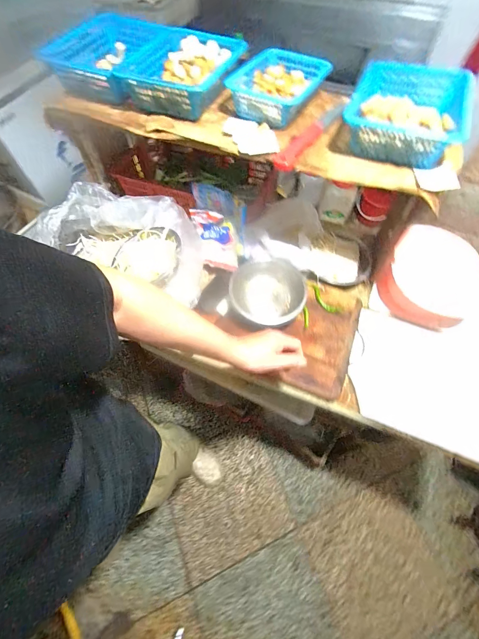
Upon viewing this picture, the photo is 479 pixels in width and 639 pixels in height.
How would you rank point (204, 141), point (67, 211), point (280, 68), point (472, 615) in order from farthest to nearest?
point (472, 615) > point (67, 211) > point (280, 68) > point (204, 141)

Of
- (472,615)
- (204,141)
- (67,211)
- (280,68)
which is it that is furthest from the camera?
(472,615)

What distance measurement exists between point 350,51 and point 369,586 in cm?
237.4

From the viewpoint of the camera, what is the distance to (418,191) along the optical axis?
51.1cm

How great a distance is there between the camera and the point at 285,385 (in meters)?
0.669

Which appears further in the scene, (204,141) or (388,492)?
(388,492)

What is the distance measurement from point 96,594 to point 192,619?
364 millimetres

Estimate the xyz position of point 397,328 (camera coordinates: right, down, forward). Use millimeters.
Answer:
(414, 23, 761)

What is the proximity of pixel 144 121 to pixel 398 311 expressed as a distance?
75.8 cm

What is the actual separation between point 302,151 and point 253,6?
1379 millimetres

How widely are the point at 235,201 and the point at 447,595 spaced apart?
63.07 inches

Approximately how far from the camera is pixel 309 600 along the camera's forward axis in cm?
104.3

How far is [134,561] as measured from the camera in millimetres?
1093

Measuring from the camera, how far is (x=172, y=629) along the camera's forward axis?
3.265 feet

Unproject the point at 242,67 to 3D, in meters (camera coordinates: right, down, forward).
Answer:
(0.006, -0.532, 0.614)

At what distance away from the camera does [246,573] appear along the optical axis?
3.508 feet

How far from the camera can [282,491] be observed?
119.1 cm

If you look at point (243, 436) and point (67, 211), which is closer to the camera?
point (67, 211)

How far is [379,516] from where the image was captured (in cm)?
118.3

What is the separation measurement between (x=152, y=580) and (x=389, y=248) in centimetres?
138.2

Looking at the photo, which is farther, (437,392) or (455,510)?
(455,510)

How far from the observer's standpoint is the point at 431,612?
1.065 m

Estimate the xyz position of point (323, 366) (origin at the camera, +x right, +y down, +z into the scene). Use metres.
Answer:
(0.196, 0.109, 0.672)
